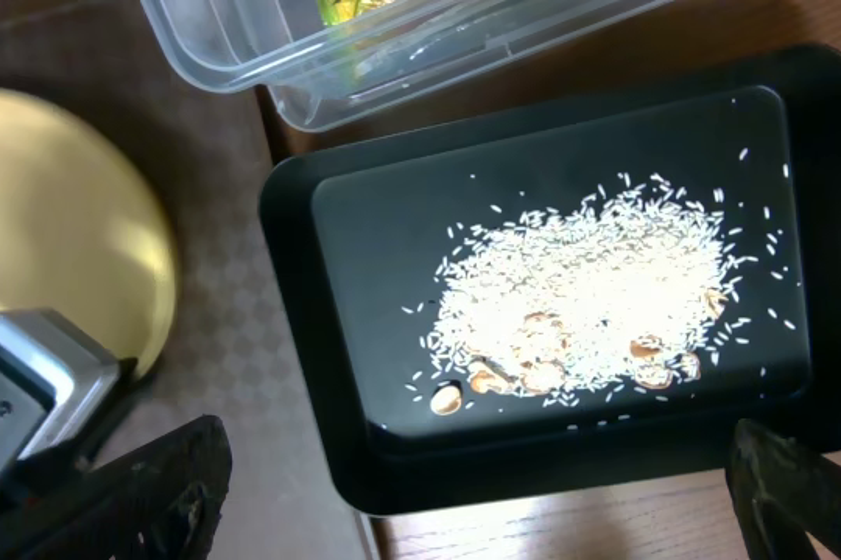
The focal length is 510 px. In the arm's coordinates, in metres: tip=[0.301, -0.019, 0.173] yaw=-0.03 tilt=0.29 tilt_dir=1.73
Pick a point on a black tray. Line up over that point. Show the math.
Black tray: at (363, 201)
Going straight down, the gripper lands at: (493, 296)
Error right in the image ≈ -0.071 m
Error up in the image ≈ 0.051 m
Image right, in the arm's axes = (cos(yaw), sin(yaw)) = (cos(-0.03), sin(-0.03)) = (1.000, -0.030)
Image up, in the arm's axes = (-sin(yaw), cos(yaw)) = (0.030, 1.000)
Move = error right * image right + error up * image up = -0.071 * (1.000, -0.030) + 0.051 * (0.030, 1.000) = (-0.069, 0.053) m
Goal = tip + move = (0.301, -0.019) + (-0.069, 0.053) = (0.232, 0.034) m
Length of the move = sqrt((-0.069)^2 + 0.053^2) = 0.087 m
Already lined up (within 0.02 m)? 0.087 >= 0.02, so no
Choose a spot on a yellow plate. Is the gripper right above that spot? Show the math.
Yellow plate: at (77, 249)
Going straight down, the gripper lands at: (493, 296)
Error right in the image ≈ -0.237 m
Error up in the image ≈ 0.024 m
Image right, in the arm's axes = (cos(yaw), sin(yaw)) = (cos(-0.03), sin(-0.03)) = (1.000, -0.030)
Image up, in the arm's axes = (-sin(yaw), cos(yaw)) = (0.030, 1.000)
Move = error right * image right + error up * image up = -0.237 * (1.000, -0.030) + 0.024 * (0.030, 1.000) = (-0.236, 0.031) m
Goal = tip + move = (0.301, -0.019) + (-0.236, 0.031) = (0.065, 0.012) m
Length of the move = sqrt((-0.236)^2 + 0.031^2) = 0.238 m
Lined up (within 0.02 m)? 0.238 >= 0.02, so no
